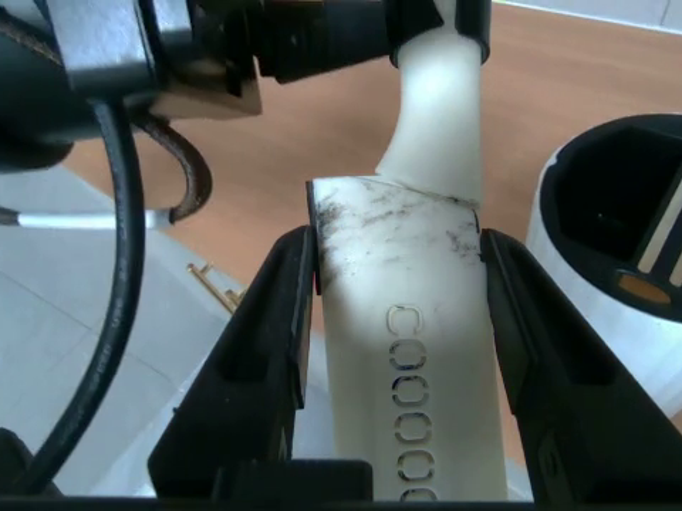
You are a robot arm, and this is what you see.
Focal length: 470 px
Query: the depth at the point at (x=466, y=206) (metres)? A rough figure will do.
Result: 0.13 m.
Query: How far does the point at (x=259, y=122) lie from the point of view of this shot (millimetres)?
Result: 739 mm.
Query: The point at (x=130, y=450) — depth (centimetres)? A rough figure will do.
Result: 127 cm.
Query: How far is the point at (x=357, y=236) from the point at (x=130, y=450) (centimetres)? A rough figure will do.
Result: 138 cm.
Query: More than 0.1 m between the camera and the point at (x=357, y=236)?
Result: Yes.
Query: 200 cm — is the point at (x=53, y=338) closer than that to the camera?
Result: Yes.
